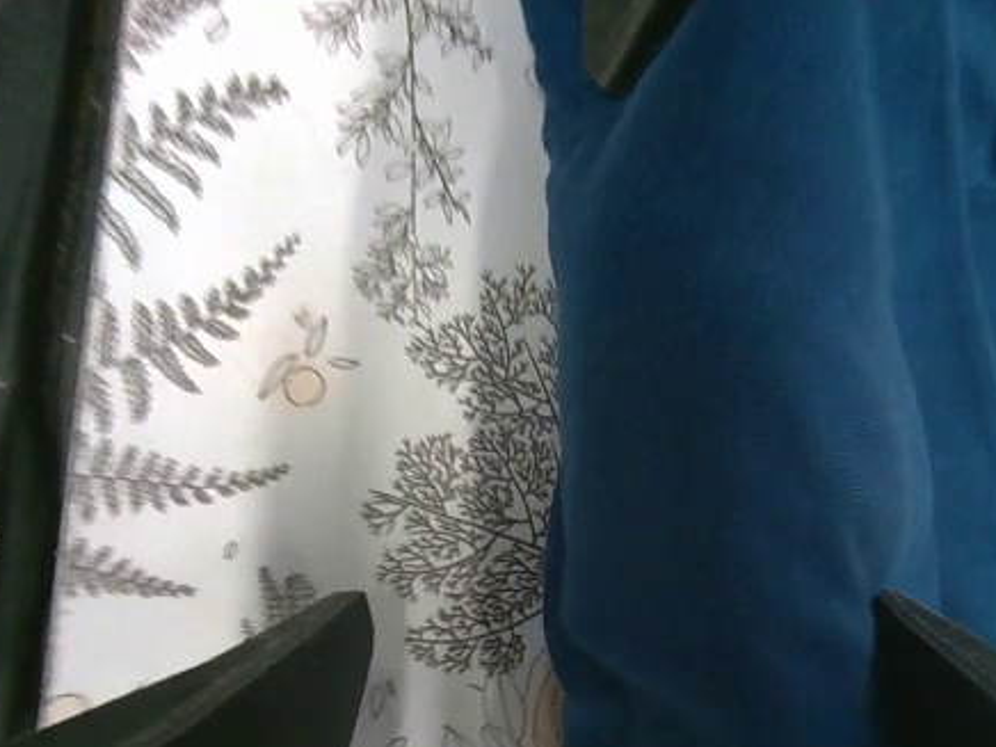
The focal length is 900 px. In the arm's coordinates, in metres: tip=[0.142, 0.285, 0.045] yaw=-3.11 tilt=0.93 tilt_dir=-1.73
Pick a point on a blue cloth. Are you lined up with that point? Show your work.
Blue cloth: pixel (802, 231)
Spot straight below the gripper: (616, 614)
Gap right in the image ≈ 0.013 m
Gap up in the image ≈ 0.052 m
Image right, in the arm's axes = (cos(yaw), sin(yaw)) = (cos(-3.11), sin(-3.11)) = (-1.000, -0.032)
Image up, in the arm's axes = (-sin(yaw), cos(yaw)) = (0.032, -1.000)
Move = gap right × image right + gap up × image up = 0.013 × (-1.000, -0.032) + 0.052 × (0.032, -1.000) = (-0.011, -0.052) m
Goal = tip + move = (0.142, 0.285) + (-0.011, -0.052) = (0.131, 0.233) m
Distance to move = √((-0.011)² + (-0.052)²) = 0.053 m
Lined up (within 0.02 m)? 0.053 ≥ 0.02, so no
